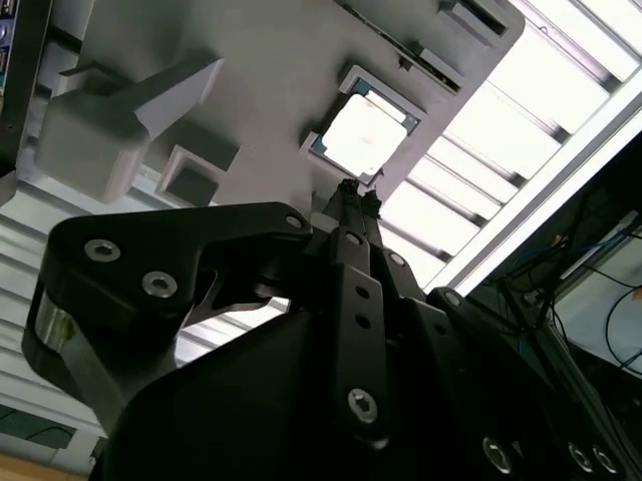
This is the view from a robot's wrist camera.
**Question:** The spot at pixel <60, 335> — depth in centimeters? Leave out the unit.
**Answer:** 7.6

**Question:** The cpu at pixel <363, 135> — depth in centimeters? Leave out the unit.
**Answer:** 24.9

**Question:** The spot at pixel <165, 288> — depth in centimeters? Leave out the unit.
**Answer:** 7.4

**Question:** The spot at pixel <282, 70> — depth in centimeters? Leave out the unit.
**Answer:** 24.4

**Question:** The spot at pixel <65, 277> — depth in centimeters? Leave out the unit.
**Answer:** 6.9

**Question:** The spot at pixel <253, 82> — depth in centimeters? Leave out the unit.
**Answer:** 24.8

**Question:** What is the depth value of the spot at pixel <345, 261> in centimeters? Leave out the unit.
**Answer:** 10.7

